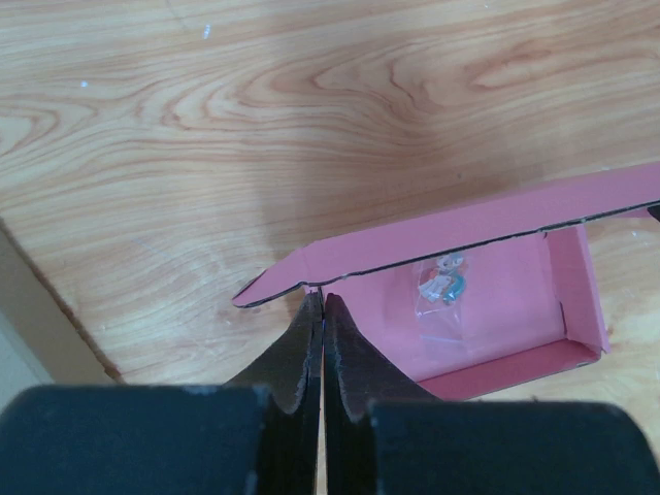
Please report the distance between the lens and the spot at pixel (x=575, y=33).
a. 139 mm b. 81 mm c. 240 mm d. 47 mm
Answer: c. 240 mm
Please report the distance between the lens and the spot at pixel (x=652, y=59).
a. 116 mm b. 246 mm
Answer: b. 246 mm
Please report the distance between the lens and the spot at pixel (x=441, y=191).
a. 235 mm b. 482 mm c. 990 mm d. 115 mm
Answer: a. 235 mm
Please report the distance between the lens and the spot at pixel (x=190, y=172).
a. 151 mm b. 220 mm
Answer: b. 220 mm
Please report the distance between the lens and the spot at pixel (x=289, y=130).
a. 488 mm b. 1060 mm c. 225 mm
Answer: c. 225 mm
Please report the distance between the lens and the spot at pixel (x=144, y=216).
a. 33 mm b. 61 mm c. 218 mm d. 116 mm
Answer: c. 218 mm
